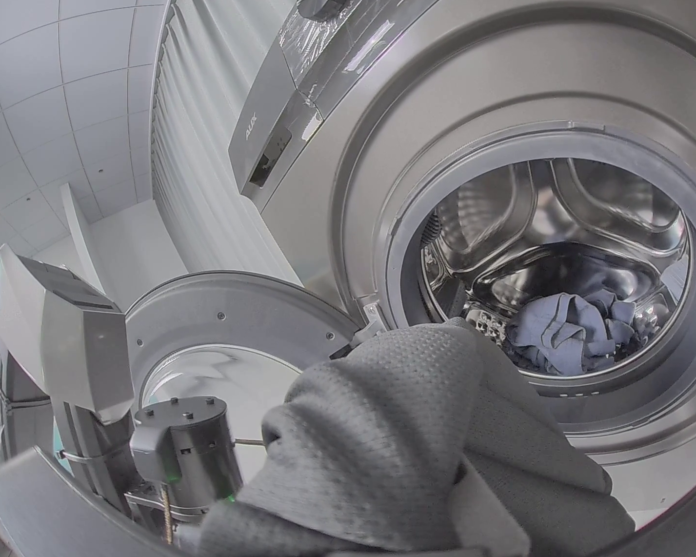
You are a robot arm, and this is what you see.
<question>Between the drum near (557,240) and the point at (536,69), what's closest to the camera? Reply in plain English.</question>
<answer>From the camera's viewpoint, the closer of the drum near (557,240) and the point at (536,69) is the point at (536,69).</answer>
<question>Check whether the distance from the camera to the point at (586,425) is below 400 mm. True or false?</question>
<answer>True.</answer>
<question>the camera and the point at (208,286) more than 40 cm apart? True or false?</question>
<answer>False.</answer>
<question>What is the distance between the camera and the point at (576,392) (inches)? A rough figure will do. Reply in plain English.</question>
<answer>From where the picture was taken, the point at (576,392) is about 9 in away.</answer>
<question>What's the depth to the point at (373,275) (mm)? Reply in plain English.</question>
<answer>Seen from the camera, the point at (373,275) lies at a depth of 284 mm.</answer>
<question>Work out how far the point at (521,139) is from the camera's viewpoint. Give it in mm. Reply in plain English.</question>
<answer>From the viewpoint of this photo, the point at (521,139) is 116 mm away.</answer>
